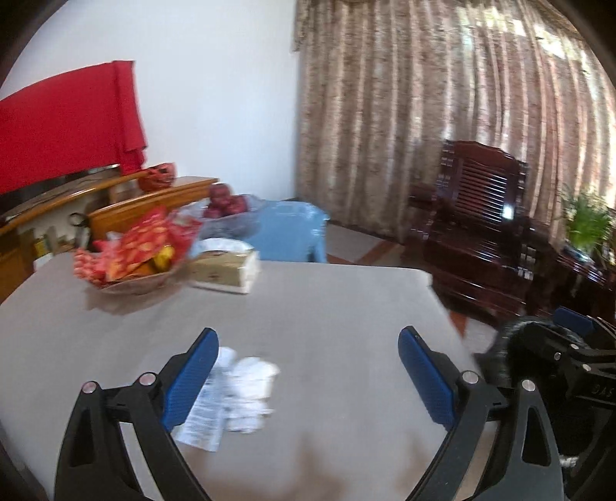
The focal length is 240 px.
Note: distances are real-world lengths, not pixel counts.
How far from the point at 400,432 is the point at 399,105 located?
2.148 meters

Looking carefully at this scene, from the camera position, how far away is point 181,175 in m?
1.500

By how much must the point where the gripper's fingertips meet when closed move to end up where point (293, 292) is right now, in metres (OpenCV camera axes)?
(-0.026, 0.021, 0.301)

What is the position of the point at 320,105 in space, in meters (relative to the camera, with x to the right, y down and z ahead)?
(0.122, -1.604, 2.023)

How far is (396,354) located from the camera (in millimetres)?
302

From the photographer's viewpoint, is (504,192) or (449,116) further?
(449,116)

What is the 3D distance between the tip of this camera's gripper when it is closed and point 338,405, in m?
0.169

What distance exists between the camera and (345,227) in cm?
225.4

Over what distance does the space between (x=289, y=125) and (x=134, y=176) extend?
5.869 feet

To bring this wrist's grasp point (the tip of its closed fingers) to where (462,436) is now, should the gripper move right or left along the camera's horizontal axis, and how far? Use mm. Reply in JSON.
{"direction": "right", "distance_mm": 42}

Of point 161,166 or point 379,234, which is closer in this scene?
point 161,166

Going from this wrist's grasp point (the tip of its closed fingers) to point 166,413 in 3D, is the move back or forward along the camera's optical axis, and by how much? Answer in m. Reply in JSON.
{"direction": "back", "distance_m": 0.076}

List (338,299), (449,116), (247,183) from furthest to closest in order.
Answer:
(247,183)
(449,116)
(338,299)

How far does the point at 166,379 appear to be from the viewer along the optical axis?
6.7cm

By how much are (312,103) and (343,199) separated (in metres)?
1.099

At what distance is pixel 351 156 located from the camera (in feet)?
6.579

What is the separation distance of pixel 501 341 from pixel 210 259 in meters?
0.524

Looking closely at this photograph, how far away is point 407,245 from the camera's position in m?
1.233

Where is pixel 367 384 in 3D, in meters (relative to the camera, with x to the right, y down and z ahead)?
(0.074, 0.151, 0.260)

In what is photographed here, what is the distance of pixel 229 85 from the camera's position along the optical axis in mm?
1484

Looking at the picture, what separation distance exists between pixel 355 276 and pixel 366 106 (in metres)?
1.952

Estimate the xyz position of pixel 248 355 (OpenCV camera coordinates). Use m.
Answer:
(-0.082, 0.127, 0.298)

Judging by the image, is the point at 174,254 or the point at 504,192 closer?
the point at 174,254

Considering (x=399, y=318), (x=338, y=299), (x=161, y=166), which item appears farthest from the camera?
(x=161, y=166)

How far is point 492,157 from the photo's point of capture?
46.60 inches

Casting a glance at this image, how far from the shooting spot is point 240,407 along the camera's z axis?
205 millimetres

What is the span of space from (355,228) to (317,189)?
1.850 ft
